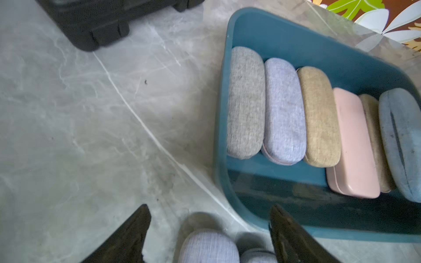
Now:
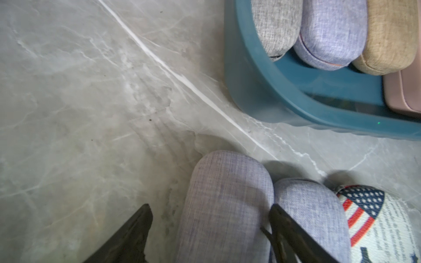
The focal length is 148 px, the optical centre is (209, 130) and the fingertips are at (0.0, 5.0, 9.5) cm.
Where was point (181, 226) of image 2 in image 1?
out of view
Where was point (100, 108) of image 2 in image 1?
[122, 191]
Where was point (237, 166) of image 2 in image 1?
[211, 244]
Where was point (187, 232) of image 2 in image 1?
out of view
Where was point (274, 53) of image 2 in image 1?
[245, 157]
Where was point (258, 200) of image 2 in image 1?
out of view
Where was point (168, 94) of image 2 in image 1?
[172, 179]
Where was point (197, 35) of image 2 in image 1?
[195, 134]
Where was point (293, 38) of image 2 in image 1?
[257, 149]
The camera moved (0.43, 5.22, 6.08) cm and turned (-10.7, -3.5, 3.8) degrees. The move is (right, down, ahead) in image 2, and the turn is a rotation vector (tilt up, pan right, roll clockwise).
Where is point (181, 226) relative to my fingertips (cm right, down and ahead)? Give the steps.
In image 1: out of view, so can't triangulate
Depth by eye: about 9.1 cm
Right of the camera: about -1.7 cm
Down from the camera: about 5.5 cm
From the fingertips = (right, down, depth) - fingertips = (-1.7, 5.5, 9.1) - (0.0, 5.0, 9.5) = (-1.7, 0.5, -0.4) cm
If I closed now, would that point be between the fingertips? yes
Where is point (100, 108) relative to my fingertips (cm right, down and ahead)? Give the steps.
In image 1: (122, 191)
Lens distortion: small, but non-square pixels can throw off triangulation
Depth by eye: about 11.5 cm
Right of the camera = (x - centre x) * depth / focal length = (100 - 209) * 11.5 / 148 = -8.5 cm
Down from the camera = (y - centre y) * depth / focal length = (108 - 130) * 11.5 / 148 = -1.7 cm
From the fingertips = (right, down, depth) - fingertips = (-8.5, -1.7, 11.5) - (0.0, 5.0, 9.5) = (-8.5, -6.7, 2.0) cm
If I closed now, would that point be between the fingertips? no
